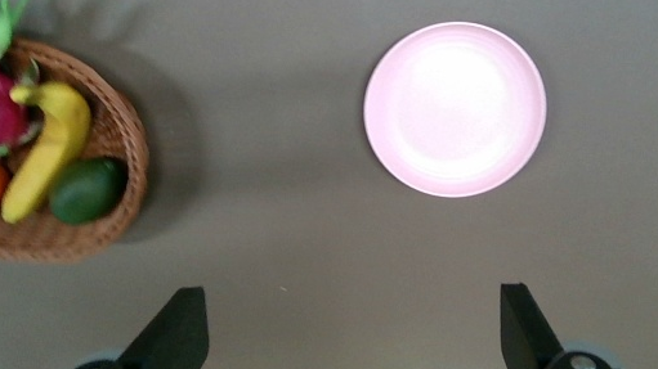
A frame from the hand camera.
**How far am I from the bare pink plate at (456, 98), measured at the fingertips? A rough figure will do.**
I'd put it at 413 millimeters.

